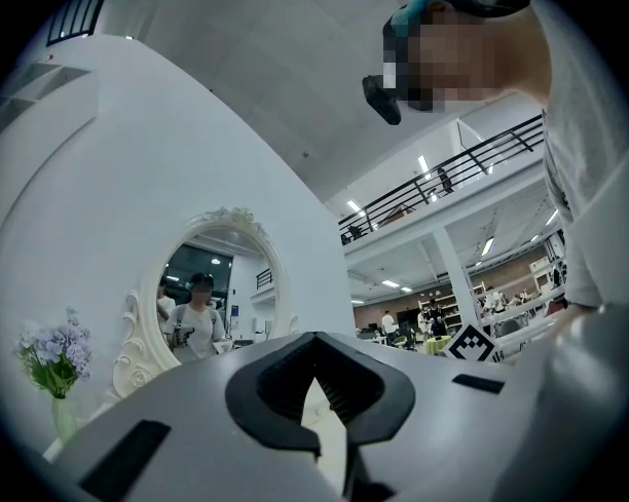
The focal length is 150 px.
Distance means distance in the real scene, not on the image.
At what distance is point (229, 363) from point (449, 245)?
10.240ft

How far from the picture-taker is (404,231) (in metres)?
2.845

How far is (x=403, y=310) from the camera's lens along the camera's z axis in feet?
21.314

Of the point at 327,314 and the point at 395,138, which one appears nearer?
the point at 327,314

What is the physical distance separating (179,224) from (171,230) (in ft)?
0.122

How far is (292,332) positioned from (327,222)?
95.8 cm

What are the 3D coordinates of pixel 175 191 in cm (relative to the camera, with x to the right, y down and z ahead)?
(-53.6, -23.4, 45.7)

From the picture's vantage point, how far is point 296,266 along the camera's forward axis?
79.6 centimetres

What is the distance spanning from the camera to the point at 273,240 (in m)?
0.744

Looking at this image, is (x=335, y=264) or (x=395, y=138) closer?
(x=335, y=264)

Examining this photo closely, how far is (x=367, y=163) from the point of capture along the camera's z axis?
4.086m

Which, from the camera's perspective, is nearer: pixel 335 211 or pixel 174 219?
pixel 174 219

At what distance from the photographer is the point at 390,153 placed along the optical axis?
377.3cm

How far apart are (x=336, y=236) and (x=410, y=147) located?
4400mm

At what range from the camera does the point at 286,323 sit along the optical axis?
1.977 feet

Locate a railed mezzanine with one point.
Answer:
[467, 166]

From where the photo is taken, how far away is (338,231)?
1.434 meters

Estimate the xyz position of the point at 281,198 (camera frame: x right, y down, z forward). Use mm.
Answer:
(-209, -331, 937)
